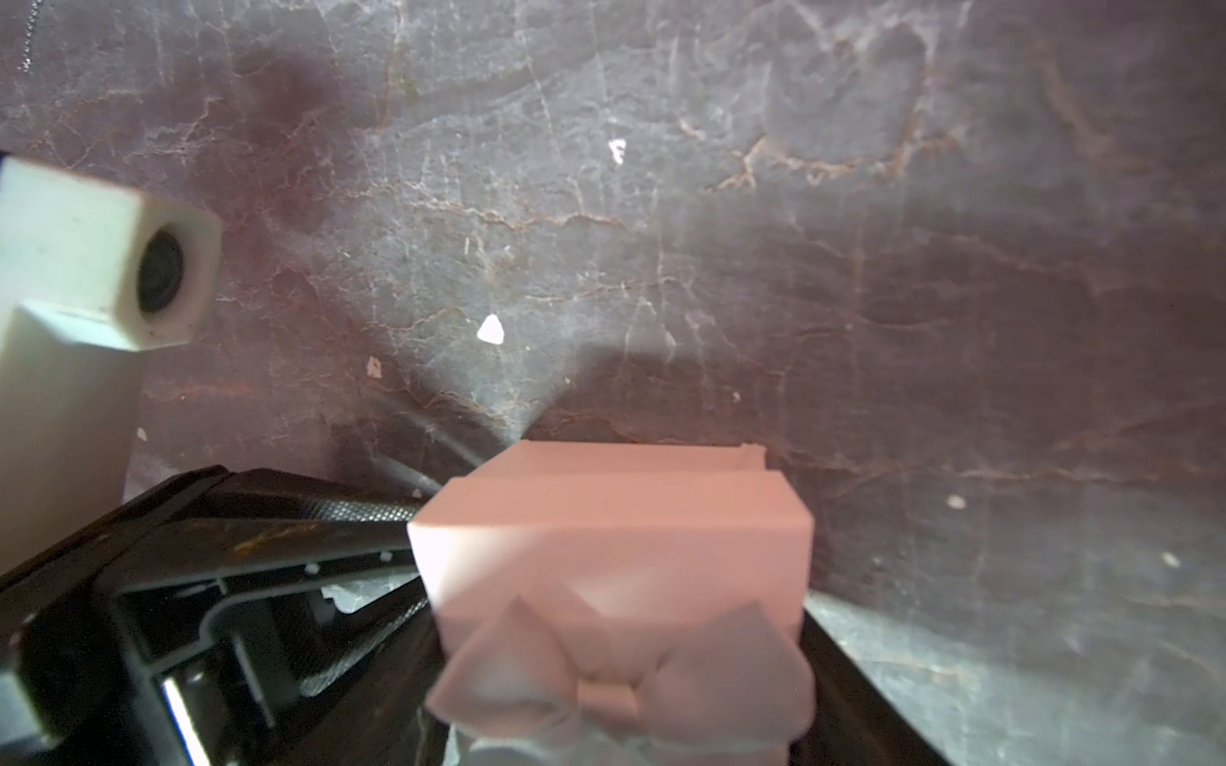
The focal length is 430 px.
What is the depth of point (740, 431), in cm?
11.2
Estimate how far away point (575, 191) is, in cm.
11.6
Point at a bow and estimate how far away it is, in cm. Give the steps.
Pixel: (546, 727)
Edge pixels: (438, 680), (813, 684)
Size in the image = √((813 − 438)² + (684 − 680)²) = 375 px
Actual size ≈ 6.0 cm
Depth = focal length × actual size ÷ size in the image = 430 × 6.0 ÷ 375 = 6.9 cm
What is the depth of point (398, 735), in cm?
6.8
